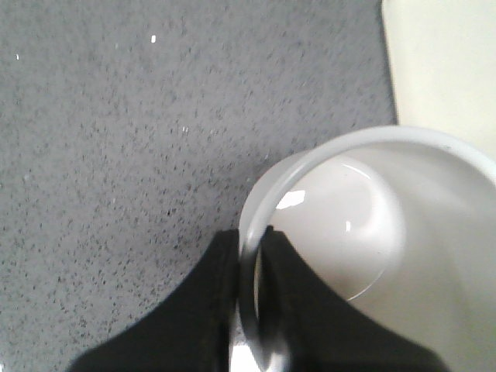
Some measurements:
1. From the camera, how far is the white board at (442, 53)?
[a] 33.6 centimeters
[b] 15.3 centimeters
a
